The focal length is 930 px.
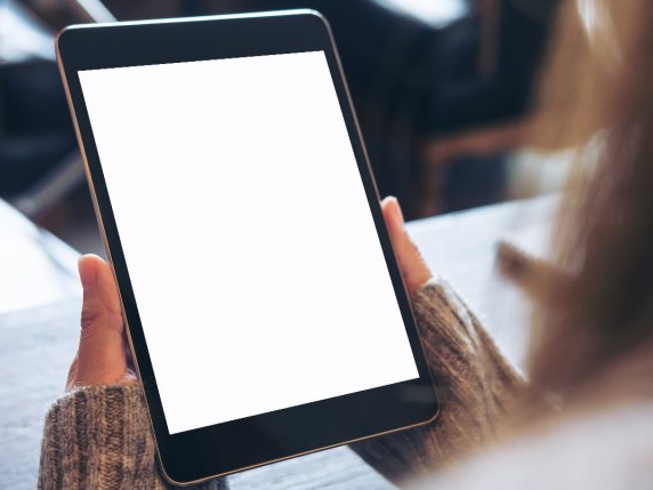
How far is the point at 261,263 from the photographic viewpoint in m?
0.43

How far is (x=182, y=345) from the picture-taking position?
0.40 meters

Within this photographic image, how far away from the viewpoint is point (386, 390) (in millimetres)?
437

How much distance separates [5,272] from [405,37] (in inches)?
42.6

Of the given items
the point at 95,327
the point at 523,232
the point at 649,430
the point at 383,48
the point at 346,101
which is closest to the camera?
the point at 649,430

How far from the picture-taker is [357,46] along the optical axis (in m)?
1.83

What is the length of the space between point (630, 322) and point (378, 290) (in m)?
0.26

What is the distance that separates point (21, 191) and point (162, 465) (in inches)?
56.3

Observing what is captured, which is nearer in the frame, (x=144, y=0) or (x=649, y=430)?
(x=649, y=430)

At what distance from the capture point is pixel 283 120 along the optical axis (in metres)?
0.46

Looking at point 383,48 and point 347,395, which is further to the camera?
point 383,48

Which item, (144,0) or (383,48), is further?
(144,0)

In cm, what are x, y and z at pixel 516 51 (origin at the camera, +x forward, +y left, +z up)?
(186, -38, 39)

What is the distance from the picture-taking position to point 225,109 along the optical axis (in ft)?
1.46

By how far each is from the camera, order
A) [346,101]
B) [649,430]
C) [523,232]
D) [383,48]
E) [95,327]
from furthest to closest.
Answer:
[383,48] > [346,101] > [95,327] > [523,232] > [649,430]

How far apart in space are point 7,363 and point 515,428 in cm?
43

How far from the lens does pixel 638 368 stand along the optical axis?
21cm

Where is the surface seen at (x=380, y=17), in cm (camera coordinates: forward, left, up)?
(173, -10, 43)

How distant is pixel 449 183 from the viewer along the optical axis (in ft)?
6.93

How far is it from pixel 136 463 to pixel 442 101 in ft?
4.84

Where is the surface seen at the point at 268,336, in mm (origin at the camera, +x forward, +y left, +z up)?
(421, 26, -41)

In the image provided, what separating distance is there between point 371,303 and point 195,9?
189 cm

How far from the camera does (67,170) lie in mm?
1692
